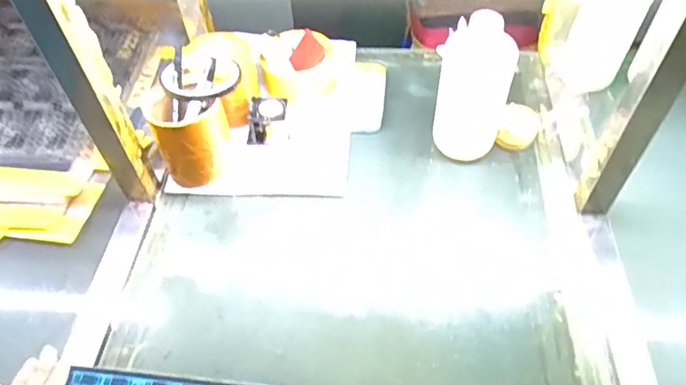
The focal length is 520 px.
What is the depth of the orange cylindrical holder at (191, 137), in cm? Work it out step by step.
Edge pixels: (155, 85), (215, 180)
Physical size ≈ 12.8 cm
Size in pixels = √((215 − 155)² + (180 − 85)²) = 112 px
Distance = focal length × physical size ÷ size in pixels = 520 × 12.8 ÷ 112 = 59.4 cm
